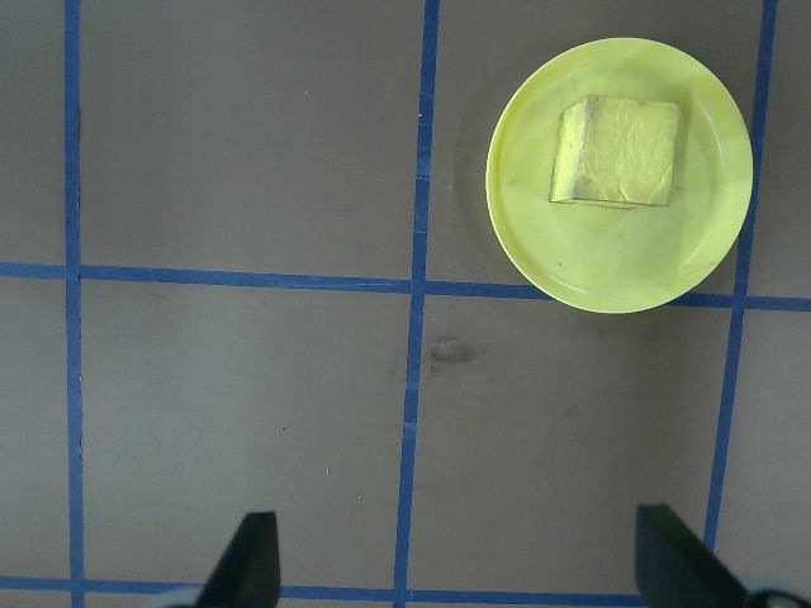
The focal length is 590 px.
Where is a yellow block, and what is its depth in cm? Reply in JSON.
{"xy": [616, 153], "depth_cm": 35.5}
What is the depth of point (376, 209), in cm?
41.4
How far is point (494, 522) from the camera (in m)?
0.45
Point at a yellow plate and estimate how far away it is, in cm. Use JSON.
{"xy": [531, 228], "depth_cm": 41.7}
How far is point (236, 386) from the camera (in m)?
0.43
